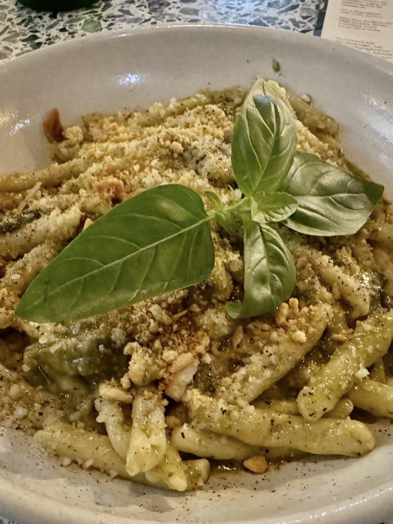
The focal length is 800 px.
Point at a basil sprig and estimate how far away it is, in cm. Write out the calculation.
Location: (182, 228)
Edges: (16, 312), (381, 185)
Apparent span = √((381 - 16)² + (312 - 185)²) = 386 px
True span ≈ 12.5 cm
Distance = focal length × true span / apparent span = 800 × 12.5 / 386 = 25.9 cm
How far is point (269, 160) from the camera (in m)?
0.273
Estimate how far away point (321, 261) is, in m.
0.283
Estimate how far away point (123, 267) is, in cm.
24.0
